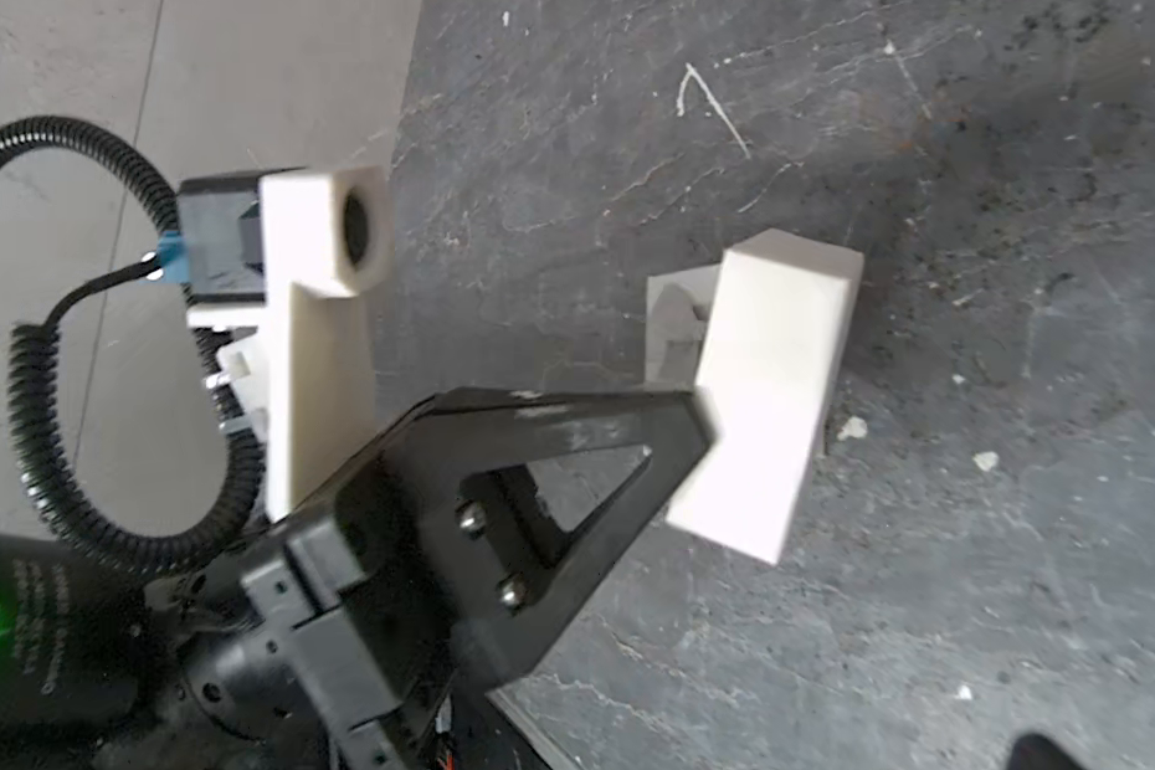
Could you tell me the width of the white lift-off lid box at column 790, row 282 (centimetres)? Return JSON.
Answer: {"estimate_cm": 3.3}
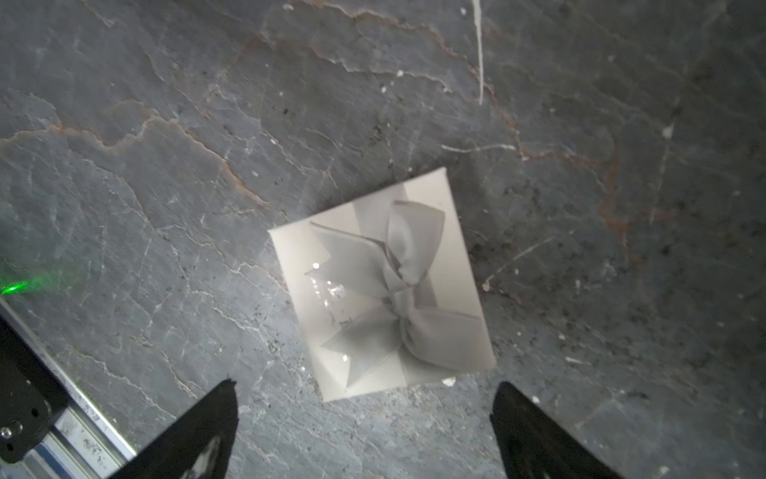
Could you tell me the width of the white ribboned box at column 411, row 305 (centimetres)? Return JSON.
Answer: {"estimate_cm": 7.1}
